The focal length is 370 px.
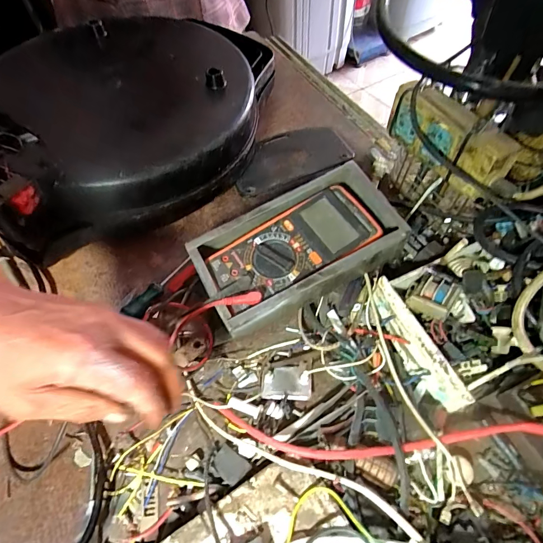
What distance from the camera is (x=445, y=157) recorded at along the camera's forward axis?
353 mm

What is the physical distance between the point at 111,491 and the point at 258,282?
223mm

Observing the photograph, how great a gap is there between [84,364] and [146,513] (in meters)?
0.169

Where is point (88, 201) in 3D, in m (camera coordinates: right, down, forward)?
(-0.192, -0.073, 0.384)

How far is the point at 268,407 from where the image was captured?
1.121 ft

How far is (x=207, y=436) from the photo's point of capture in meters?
0.338

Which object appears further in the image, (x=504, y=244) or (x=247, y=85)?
(x=247, y=85)

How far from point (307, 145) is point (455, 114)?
213 mm

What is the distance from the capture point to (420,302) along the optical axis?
34.0 centimetres

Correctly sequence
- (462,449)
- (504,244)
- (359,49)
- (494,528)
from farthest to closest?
1. (359,49)
2. (504,244)
3. (462,449)
4. (494,528)

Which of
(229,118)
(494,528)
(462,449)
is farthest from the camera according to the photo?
(229,118)

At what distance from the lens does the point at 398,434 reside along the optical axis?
31.2cm

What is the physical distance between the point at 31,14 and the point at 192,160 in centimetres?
146.7

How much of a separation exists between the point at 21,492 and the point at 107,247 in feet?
0.844

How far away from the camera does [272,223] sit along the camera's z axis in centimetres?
39.7

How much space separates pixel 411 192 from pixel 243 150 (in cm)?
21.9

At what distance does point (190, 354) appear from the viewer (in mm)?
374

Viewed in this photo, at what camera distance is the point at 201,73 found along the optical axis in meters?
0.469

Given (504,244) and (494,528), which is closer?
(494,528)

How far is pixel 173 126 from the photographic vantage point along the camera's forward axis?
41.3 cm

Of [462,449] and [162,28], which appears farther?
[162,28]

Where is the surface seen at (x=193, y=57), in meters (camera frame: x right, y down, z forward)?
(-0.103, -0.283, 0.487)

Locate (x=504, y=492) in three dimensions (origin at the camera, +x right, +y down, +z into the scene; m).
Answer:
(0.195, 0.185, 0.308)
